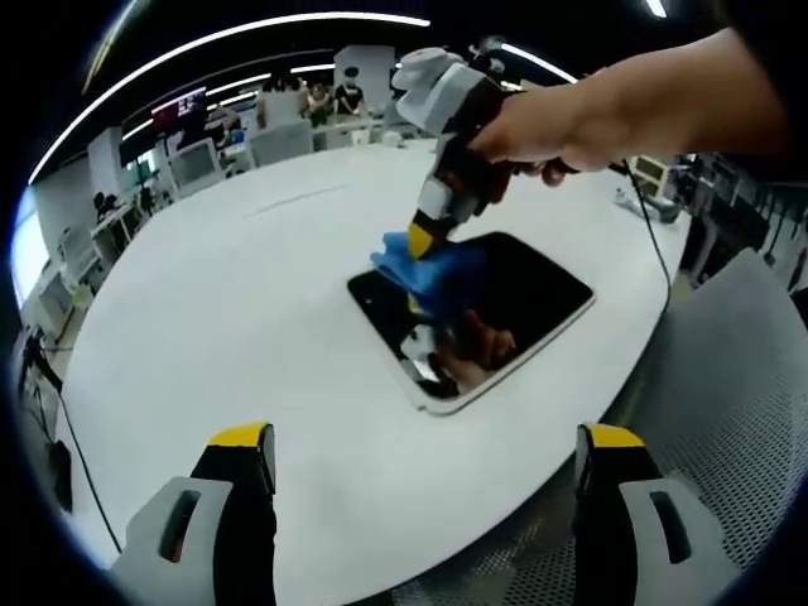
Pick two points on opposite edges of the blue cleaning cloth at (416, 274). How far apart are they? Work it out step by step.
Real size ≈ 10.9 cm
Endpoints: (377, 267), (481, 287)
Size in the image = sqrt((481 - 377)^2 + (287 - 267)^2) = 106 px
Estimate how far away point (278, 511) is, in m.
0.111
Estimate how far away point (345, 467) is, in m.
0.140
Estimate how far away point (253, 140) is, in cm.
122.7
